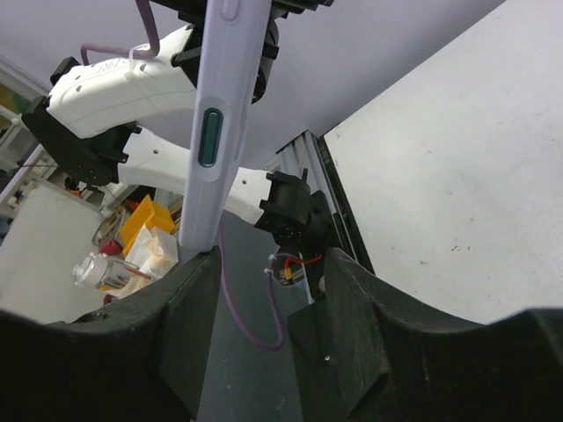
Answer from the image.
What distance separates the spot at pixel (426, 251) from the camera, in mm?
451
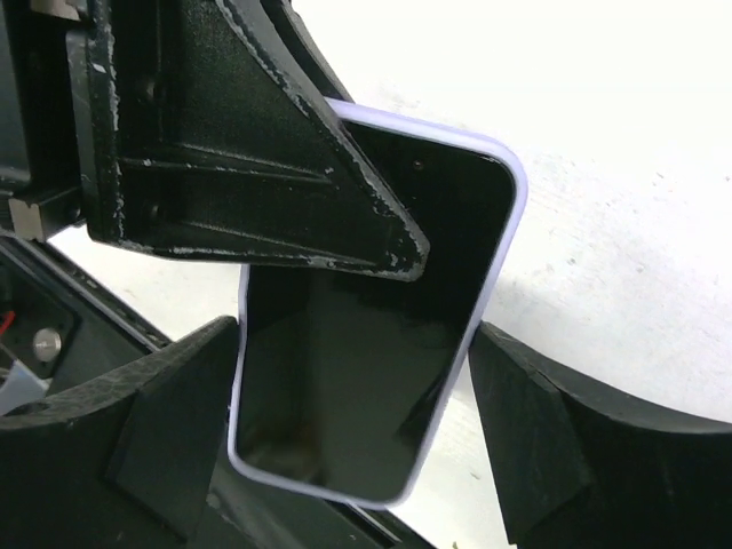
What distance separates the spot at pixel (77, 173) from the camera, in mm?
107
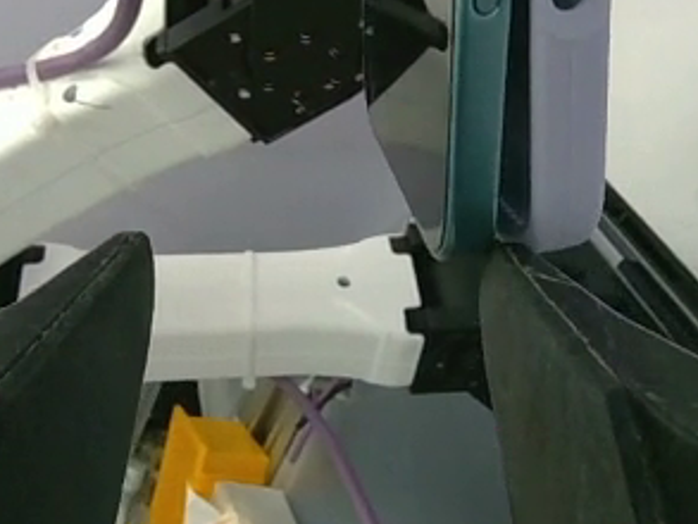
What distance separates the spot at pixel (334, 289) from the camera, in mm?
476
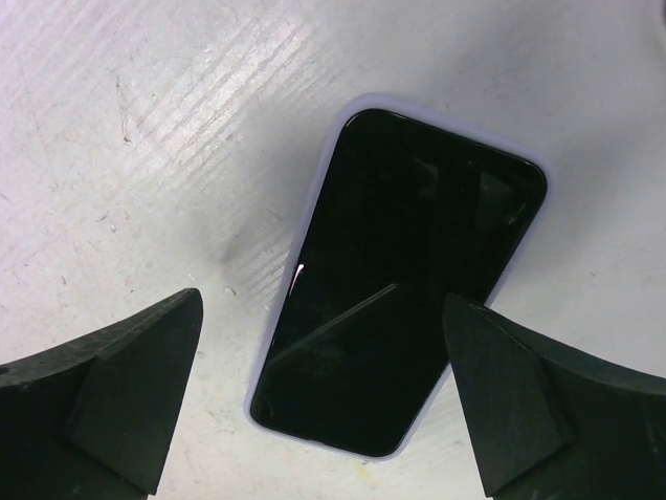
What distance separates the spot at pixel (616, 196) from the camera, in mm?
140
